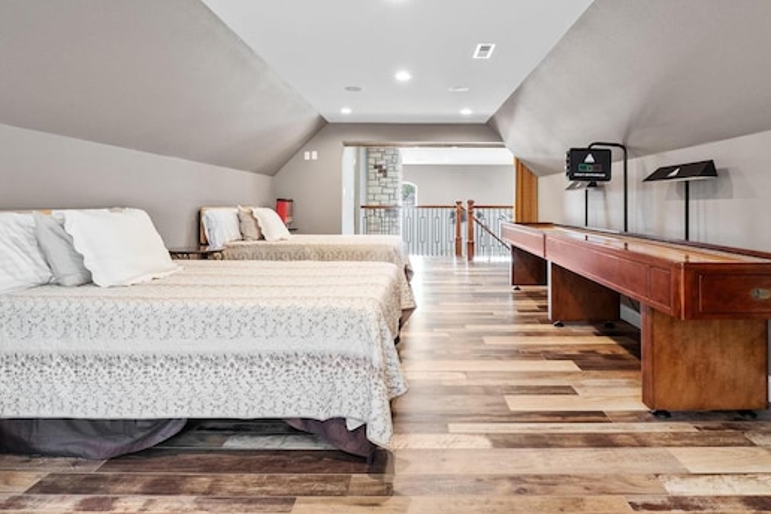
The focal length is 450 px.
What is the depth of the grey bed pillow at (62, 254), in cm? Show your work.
Endpoints: (39, 212), (76, 286)
Physical size ≈ 41.0 cm
Size in pixels = √((76 - 39)² + (286 - 212)²) = 83 px
Depth = focal length · physical size / size in pixels = 450 · 41.0 / 83 = 222.3 cm
